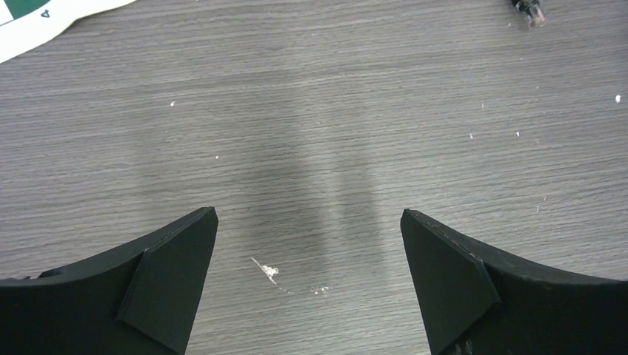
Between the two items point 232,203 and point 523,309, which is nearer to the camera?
point 523,309

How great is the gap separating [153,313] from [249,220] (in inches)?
4.69

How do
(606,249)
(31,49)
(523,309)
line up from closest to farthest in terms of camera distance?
1. (523,309)
2. (31,49)
3. (606,249)

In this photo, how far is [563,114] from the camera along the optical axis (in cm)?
22.7

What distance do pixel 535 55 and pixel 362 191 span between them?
160mm

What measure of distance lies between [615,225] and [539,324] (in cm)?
24.1

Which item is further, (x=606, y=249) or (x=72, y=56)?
(x=606, y=249)

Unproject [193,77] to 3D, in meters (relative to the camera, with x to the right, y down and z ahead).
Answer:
(-0.080, -0.067, 0.211)

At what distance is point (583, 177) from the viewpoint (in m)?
0.23

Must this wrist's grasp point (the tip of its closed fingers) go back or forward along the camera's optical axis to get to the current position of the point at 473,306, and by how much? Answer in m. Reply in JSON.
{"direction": "back", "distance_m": 0.064}

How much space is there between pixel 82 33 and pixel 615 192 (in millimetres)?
384

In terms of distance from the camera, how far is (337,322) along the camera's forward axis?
21.3 cm

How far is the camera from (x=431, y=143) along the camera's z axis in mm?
220

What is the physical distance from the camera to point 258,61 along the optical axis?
0.701ft

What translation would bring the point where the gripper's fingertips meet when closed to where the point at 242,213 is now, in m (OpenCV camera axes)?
(-0.044, 0.005, 0.061)

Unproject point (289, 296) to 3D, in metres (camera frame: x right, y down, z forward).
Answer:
(-0.016, 0.078, 0.211)

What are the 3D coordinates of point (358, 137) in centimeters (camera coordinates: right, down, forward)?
(3.0, -2.7, 21.7)

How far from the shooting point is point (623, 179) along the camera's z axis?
229 mm

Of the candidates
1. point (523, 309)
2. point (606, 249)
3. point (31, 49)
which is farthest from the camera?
point (606, 249)

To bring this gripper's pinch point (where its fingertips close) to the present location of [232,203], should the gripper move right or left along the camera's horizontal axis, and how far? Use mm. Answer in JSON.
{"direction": "left", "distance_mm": 51}

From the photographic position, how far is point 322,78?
0.710 ft

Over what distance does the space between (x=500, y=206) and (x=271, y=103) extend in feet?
0.57

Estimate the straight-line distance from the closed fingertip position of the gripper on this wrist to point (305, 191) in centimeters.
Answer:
6.5

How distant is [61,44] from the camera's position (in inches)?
8.08

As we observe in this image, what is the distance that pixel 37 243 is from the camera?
0.662 ft

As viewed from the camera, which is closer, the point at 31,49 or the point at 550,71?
the point at 31,49

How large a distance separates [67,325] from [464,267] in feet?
0.31
